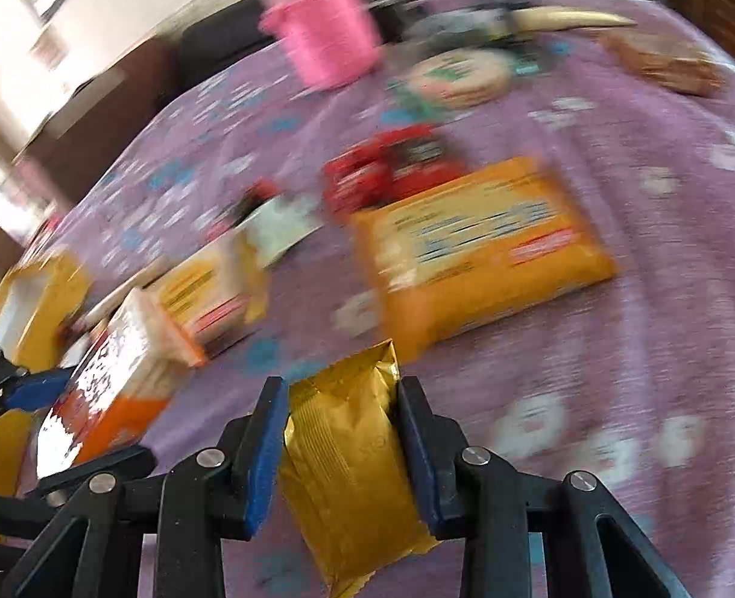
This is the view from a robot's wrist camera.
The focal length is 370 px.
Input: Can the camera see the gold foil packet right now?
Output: Yes
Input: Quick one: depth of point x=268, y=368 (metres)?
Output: 0.168
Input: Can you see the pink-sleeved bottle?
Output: Yes
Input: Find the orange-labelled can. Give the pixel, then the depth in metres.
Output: Not visible
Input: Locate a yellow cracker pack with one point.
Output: x=210, y=300
